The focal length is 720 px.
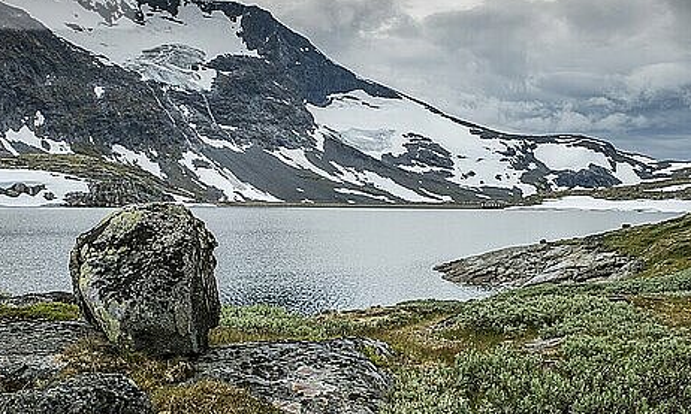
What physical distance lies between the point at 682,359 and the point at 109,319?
17194mm

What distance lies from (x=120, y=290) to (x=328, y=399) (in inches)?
288

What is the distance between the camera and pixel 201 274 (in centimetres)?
2221

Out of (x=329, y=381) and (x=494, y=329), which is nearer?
(x=329, y=381)

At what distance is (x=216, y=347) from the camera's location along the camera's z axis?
2259 cm

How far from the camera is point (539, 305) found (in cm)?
3145

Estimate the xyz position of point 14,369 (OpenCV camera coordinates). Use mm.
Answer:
(-8496, 4180, 18654)

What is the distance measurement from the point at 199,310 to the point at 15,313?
967 centimetres

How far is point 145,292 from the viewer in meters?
20.7

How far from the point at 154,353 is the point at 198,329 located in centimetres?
148

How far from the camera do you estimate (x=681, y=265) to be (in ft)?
236

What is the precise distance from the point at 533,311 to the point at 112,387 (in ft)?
63.0

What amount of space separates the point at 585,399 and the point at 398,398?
4607 millimetres

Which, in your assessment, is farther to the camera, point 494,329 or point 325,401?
point 494,329

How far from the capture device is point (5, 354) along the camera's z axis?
2031 cm

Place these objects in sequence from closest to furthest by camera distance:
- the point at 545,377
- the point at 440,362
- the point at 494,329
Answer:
the point at 545,377 → the point at 440,362 → the point at 494,329

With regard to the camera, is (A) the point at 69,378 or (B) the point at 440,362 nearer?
(A) the point at 69,378

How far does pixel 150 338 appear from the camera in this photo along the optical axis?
67.8 feet

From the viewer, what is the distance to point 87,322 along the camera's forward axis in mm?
23597

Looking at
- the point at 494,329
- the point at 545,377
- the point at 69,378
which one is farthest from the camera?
the point at 494,329

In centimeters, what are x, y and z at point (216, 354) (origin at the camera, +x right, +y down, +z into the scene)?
(-385, 441, 2154)

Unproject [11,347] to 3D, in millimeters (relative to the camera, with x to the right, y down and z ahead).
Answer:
(-9797, 4119, 21304)

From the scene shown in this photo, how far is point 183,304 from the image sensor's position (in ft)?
68.6
